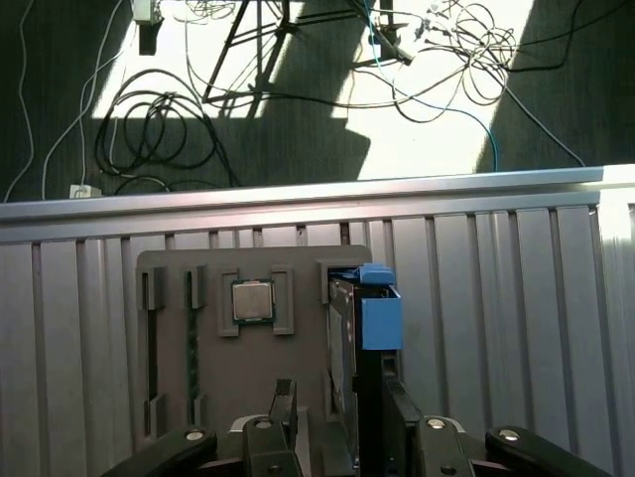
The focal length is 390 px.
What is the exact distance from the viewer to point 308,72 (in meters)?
1.224

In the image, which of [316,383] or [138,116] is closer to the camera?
[316,383]

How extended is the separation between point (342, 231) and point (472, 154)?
102.4 centimetres

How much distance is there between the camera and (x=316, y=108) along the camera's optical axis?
122.0 centimetres

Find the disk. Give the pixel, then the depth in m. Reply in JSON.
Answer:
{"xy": [344, 339], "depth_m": 0.229}

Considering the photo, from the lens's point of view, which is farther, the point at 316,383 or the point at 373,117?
the point at 373,117

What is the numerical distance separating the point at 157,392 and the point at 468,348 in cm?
28.2

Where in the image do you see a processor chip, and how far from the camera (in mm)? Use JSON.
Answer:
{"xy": [253, 301], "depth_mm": 335}

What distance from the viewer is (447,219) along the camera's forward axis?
0.366 metres

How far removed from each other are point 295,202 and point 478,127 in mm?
1075

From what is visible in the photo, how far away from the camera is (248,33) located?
4.018ft

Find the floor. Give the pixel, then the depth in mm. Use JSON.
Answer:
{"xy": [299, 89], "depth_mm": 1221}

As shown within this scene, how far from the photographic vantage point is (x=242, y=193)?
0.359 m

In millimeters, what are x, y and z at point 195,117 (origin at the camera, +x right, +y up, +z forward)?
(-376, 389, 1208)

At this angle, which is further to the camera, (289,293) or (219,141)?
(219,141)

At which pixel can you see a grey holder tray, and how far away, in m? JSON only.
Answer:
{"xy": [180, 299], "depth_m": 0.324}

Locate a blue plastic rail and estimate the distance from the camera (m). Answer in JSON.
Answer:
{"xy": [382, 316], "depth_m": 0.200}

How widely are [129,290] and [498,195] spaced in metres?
0.352

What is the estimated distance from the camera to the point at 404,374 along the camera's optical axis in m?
0.356

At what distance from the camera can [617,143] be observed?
124.5 cm

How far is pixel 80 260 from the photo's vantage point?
353 millimetres

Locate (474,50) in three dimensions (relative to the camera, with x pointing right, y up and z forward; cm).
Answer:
(50.4, 62.0, 124.6)
